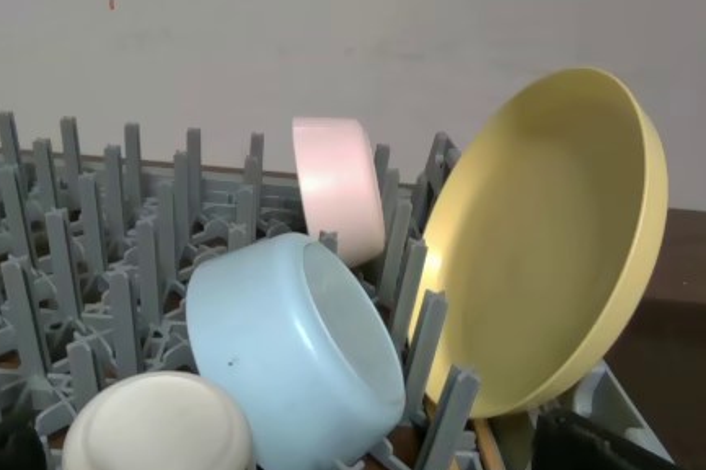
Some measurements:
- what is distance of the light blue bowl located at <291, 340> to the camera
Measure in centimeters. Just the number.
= 19.9
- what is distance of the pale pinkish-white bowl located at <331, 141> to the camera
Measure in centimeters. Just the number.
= 34.8
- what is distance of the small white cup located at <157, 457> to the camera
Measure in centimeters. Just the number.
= 15.6
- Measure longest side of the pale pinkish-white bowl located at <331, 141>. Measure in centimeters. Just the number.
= 10.2
